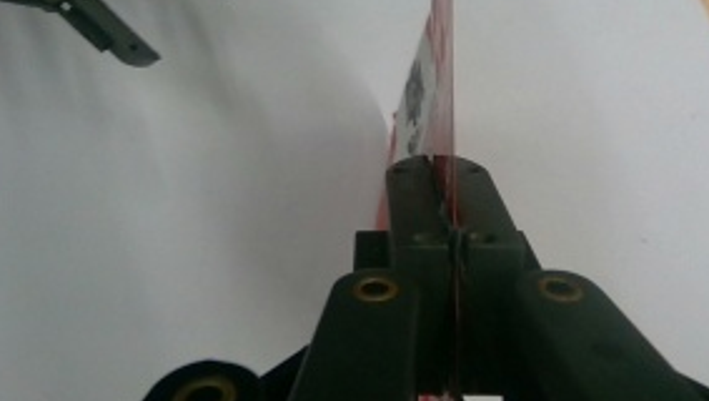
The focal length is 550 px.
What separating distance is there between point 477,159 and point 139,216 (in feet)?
0.64

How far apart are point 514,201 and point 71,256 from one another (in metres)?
0.25

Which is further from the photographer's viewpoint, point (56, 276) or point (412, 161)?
point (56, 276)

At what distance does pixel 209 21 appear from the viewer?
1.074ft

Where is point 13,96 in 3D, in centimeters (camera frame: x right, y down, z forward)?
(-18.5, -5.7, 30.4)

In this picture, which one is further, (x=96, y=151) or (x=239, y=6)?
(x=239, y=6)

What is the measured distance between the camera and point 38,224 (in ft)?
0.96

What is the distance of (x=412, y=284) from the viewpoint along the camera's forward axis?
0.246ft

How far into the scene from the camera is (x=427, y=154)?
0.434ft

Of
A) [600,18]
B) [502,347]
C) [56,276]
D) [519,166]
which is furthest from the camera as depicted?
[600,18]

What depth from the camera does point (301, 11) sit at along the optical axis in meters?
0.34

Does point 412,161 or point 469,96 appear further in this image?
point 469,96

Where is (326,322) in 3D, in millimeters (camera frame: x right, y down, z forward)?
(-3, 15, 68)

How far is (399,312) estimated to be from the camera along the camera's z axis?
0.228 ft

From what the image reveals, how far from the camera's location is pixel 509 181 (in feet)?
1.08

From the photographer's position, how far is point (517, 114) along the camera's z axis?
33.9 cm

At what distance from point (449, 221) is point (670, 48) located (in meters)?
0.36

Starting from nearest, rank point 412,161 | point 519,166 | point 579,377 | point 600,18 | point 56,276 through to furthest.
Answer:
1. point 579,377
2. point 412,161
3. point 56,276
4. point 519,166
5. point 600,18

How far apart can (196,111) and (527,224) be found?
0.673 ft

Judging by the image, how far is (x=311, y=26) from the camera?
0.34 m

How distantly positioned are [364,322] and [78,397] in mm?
264

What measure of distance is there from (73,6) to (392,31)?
182 millimetres

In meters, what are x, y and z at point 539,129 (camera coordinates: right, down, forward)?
(0.118, -0.046, 0.339)
